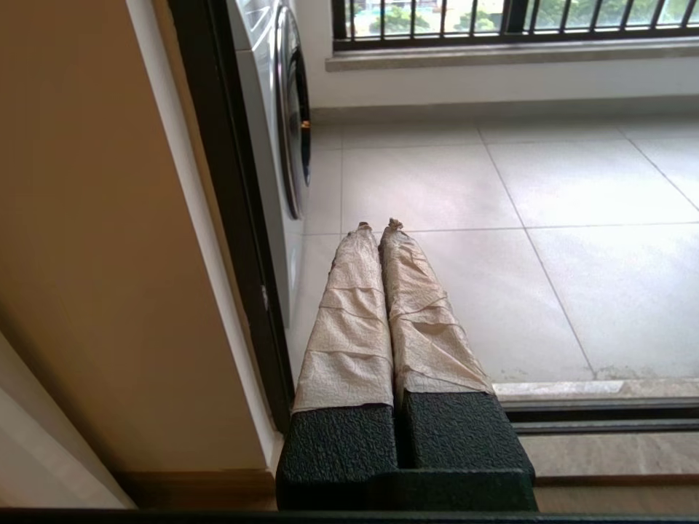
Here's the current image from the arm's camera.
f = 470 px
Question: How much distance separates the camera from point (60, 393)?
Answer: 91.5 centimeters

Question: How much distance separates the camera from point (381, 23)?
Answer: 240.6 centimeters

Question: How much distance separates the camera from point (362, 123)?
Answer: 249.2 centimeters

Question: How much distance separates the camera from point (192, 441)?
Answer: 97.8 centimeters

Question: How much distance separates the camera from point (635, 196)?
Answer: 184.6 centimeters

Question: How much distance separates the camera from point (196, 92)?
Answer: 57.3 centimeters

